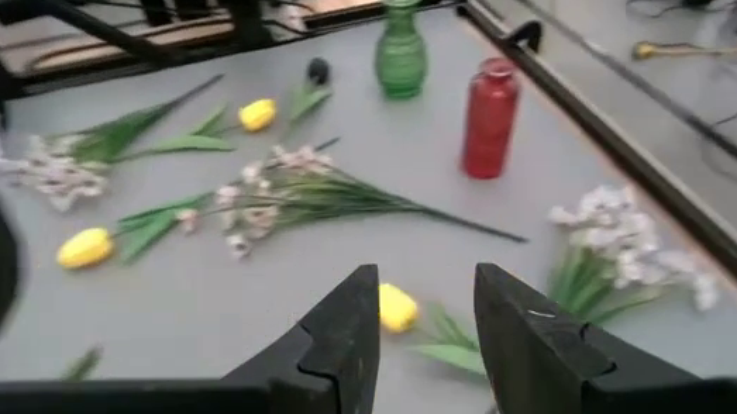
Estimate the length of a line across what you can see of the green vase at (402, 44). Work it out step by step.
Actual size ≈ 6.2 cm
Opposite edges: (378, 44), (424, 44)
Apparent size = 424 − 378 = 46 px
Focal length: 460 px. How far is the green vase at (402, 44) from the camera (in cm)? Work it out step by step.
Depth = focal length × actual size ÷ apparent size = 460 × 6.2 ÷ 46 = 62.0 cm
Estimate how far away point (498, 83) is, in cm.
45.5
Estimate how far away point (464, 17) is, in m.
0.81
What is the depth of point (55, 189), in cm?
53.6
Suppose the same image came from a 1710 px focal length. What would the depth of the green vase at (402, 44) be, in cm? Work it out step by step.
Depth = focal length × actual size ÷ apparent size = 1710 × 6.2 ÷ 46 = 230.5 cm
